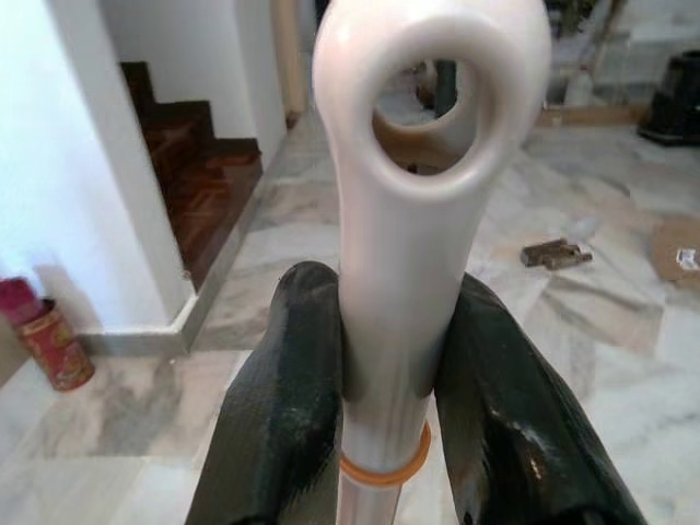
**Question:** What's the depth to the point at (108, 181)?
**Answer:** approx. 34.6 inches

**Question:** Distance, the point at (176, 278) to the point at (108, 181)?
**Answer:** approx. 12.3 inches

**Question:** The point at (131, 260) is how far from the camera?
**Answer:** approx. 38.6 inches

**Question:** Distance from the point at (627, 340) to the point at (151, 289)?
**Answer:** approx. 45.4 inches

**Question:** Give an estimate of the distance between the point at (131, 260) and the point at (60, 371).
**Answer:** approx. 13.0 inches

